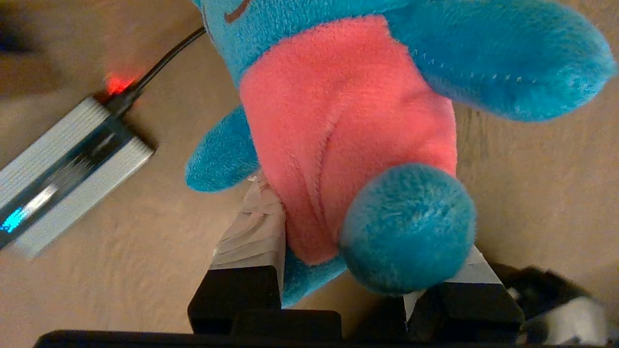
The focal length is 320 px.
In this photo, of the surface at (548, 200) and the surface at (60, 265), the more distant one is the surface at (548, 200).
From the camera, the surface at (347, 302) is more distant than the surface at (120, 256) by 171 mm.
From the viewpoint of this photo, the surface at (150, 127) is 446 mm away.
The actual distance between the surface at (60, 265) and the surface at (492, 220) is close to 839 mm.
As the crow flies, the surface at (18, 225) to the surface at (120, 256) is 138 mm.
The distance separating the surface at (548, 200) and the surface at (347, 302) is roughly 545 mm.
